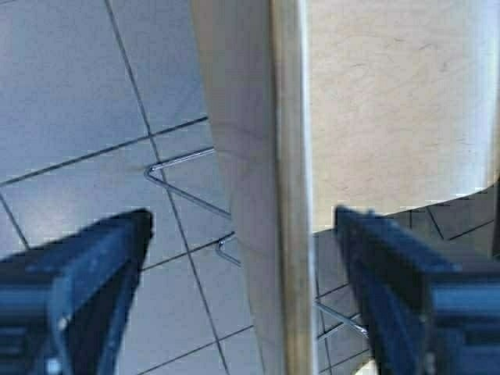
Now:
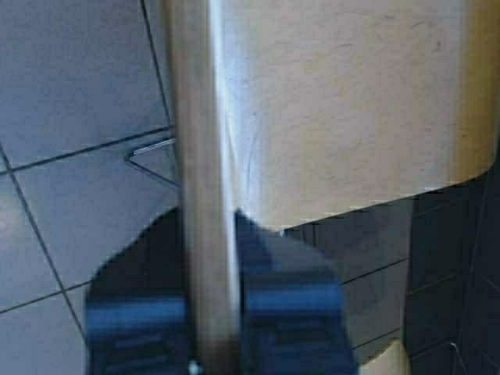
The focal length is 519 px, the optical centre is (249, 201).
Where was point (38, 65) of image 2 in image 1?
[187, 25]
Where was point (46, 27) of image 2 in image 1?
out of view
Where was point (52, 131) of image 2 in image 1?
[193, 88]
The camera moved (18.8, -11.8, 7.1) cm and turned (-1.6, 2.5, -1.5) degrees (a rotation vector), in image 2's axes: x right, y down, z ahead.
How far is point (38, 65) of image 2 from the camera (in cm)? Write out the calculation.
Match in image 1: (187, 25)
Lens distortion: small
Corrected for the turn = (187, 25) rotated by (1.6, -2.5, 1.5) degrees = (168, 6)
Shift in x = 168 - 38 = 130 px
Pixels from centre = 168 - 249 = -81 px
Depth = (focal length * move right - pixels from centre * move ahead) / shift = (519 * 18.8 - (-81) * 7.1) / 130 = (9757.2 - (-575.1)) / 130 = 10332.3 / 130 = 79.5 cm
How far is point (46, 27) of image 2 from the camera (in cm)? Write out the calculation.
Match in image 1: out of view, so can't triangulate
Depth by eye ≈ 77.4 cm
